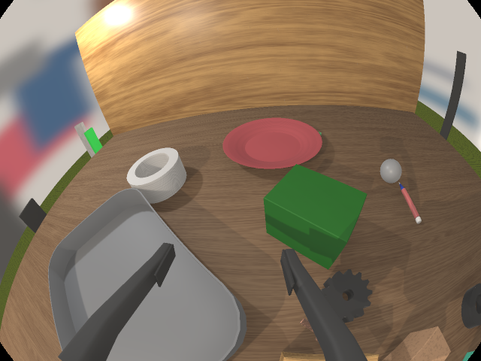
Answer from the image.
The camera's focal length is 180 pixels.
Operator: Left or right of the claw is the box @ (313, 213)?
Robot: right
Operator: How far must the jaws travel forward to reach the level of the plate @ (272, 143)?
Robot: about 0.289 m
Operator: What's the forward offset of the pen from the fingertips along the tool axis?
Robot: about 0.080 m
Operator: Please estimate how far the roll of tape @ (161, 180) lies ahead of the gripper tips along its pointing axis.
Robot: about 0.169 m
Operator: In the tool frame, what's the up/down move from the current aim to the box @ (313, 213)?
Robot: up 0.012 m
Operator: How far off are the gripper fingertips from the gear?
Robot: about 0.141 m
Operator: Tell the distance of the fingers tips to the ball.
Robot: about 0.287 m
